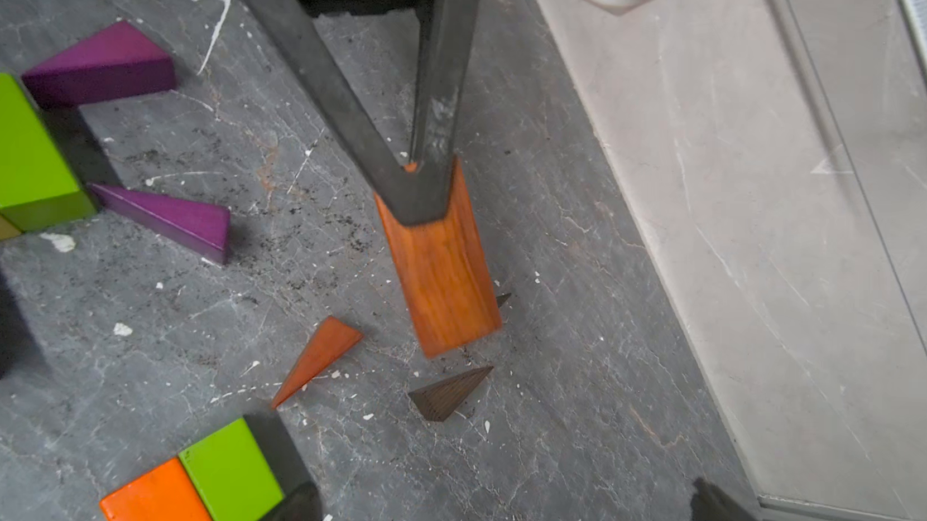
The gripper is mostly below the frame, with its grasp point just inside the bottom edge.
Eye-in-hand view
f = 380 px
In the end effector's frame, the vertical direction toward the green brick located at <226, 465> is down.
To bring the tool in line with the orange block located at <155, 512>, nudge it left.
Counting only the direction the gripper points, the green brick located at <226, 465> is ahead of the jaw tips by 7 cm.
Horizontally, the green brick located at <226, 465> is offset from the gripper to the left.
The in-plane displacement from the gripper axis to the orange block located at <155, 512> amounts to 17 cm left and 8 cm down.
